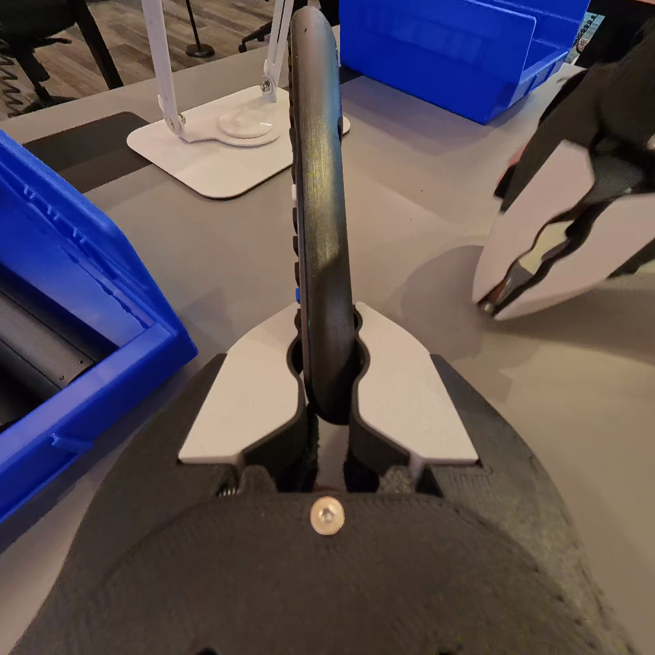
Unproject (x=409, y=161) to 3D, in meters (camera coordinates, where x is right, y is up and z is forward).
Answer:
(0.097, 0.196, 0.323)

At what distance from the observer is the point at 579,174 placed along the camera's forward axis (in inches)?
5.57

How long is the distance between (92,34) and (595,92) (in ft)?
6.661

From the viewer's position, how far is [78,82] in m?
1.988

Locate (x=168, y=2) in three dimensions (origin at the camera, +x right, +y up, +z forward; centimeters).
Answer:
(-179.2, 367.1, 310.1)

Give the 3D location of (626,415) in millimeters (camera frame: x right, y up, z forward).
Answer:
(196, -58, 180)

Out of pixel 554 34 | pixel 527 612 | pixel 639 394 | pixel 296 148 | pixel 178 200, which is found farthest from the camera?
pixel 554 34

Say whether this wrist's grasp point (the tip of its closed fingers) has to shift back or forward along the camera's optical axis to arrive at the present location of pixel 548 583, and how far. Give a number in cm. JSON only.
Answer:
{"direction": "back", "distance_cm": 10.1}

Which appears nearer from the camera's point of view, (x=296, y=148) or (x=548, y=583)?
(x=548, y=583)

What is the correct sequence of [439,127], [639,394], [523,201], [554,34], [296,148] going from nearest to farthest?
1. [296,148]
2. [523,201]
3. [639,394]
4. [439,127]
5. [554,34]

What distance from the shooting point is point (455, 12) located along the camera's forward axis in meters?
0.320

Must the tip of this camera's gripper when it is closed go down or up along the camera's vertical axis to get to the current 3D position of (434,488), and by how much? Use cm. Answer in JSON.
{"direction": "down", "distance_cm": 4.4}

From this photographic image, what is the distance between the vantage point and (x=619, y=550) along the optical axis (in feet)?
0.468

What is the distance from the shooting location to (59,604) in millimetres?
43

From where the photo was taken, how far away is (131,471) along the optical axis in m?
0.060

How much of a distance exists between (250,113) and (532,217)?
0.339m

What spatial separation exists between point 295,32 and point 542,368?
0.234 meters

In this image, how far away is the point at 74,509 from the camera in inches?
5.43

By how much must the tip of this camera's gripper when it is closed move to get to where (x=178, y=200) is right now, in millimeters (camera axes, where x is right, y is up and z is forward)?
(-143, 110, 119)

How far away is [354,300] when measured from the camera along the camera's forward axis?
0.707ft

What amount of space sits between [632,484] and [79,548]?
0.252m

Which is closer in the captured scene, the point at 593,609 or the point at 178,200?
the point at 593,609

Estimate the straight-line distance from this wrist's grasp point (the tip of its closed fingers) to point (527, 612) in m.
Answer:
0.119

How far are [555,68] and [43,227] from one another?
2.176 feet

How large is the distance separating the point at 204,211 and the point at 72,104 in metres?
0.271

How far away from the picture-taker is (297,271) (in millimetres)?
124

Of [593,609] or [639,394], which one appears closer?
[593,609]
